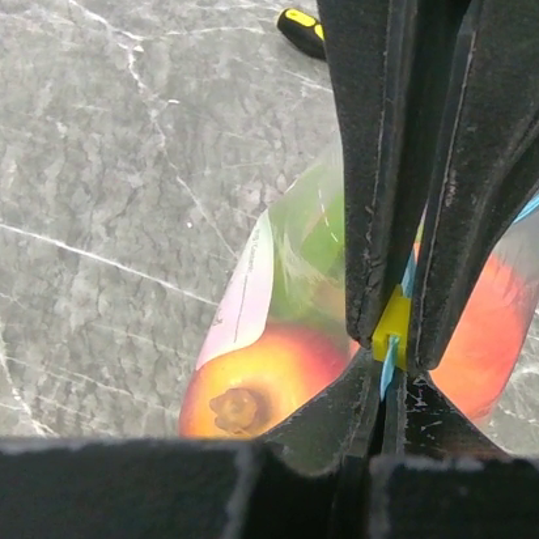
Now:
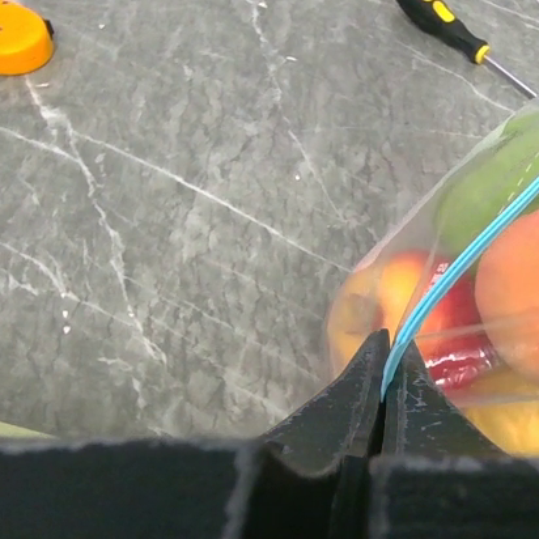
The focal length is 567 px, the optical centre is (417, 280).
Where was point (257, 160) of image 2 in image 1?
[144, 212]
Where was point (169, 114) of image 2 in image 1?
[44, 176]
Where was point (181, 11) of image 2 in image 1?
[50, 65]
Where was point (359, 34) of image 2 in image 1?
[243, 68]
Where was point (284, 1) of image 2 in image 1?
[161, 43]
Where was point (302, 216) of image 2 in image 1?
[198, 265]
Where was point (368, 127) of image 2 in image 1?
[260, 162]
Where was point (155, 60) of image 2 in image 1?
[24, 121]
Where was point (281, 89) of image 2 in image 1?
[165, 134]
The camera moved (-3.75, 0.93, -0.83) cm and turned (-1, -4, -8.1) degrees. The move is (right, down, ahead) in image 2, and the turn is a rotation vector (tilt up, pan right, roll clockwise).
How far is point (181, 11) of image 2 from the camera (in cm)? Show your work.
In image 1: (50, 65)
Lens distortion: too large to triangulate
Estimated depth ≈ 48.3 cm
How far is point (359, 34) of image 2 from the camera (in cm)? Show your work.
In image 1: (243, 68)
Lens distortion: small
Without the rotation = (243, 68) rotated by (1, 4, 8.1) degrees = (316, 41)
Parallax in x = 316 - 359 = -43 px
Pixels from centre = 316 - 417 = -101 px
Depth = (focal length · move right - pixels from centre · move ahead) / parallax = (567 · (-3.75) - (-101) · (-0.83)) / (-43) = (-2126.25 - 83.83) / (-43) = -2210.08 / (-43) = 51.4 cm
